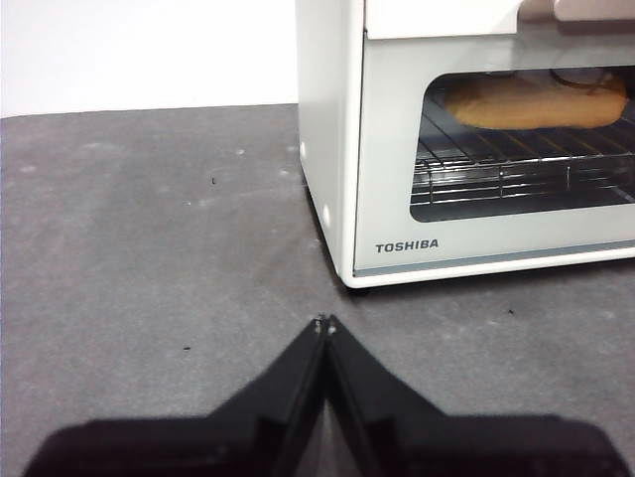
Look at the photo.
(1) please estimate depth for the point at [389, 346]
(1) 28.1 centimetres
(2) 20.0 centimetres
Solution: (1)
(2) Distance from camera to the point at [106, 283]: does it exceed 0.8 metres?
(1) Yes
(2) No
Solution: (2)
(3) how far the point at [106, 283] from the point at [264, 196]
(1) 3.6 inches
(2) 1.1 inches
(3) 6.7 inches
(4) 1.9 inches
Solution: (3)
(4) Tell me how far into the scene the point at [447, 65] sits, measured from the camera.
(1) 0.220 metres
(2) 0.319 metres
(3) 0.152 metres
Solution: (1)
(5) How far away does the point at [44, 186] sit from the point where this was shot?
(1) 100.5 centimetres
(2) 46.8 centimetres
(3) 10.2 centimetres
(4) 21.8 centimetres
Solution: (2)
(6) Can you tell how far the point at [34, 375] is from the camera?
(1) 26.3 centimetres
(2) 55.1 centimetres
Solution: (1)
